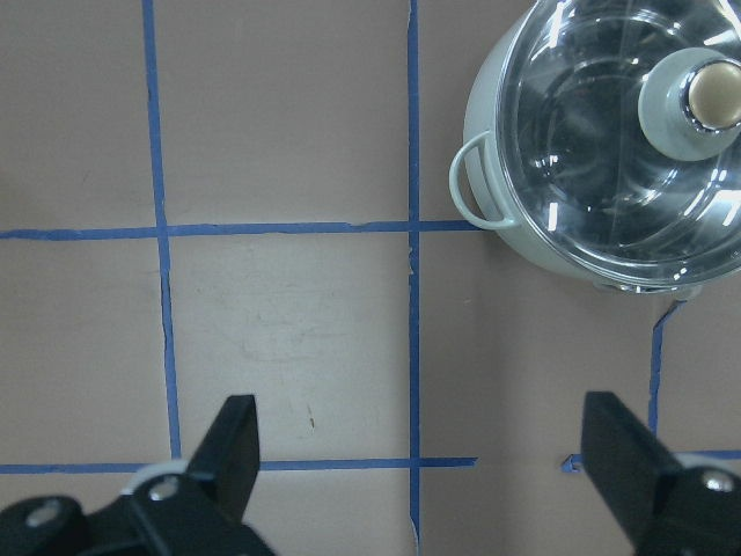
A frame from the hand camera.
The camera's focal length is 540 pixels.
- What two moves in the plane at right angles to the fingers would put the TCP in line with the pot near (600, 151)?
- Right by 169 millimeters and up by 80 millimeters
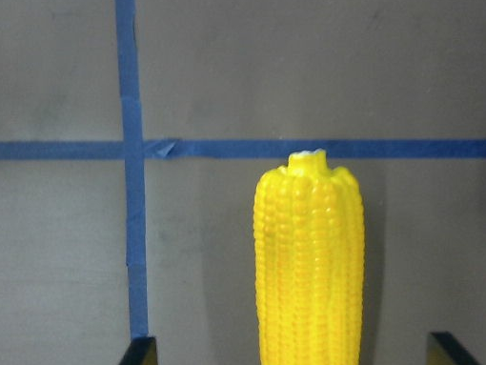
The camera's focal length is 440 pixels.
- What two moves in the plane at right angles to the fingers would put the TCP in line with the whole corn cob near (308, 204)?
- Right by 10 millimeters and up by 47 millimeters
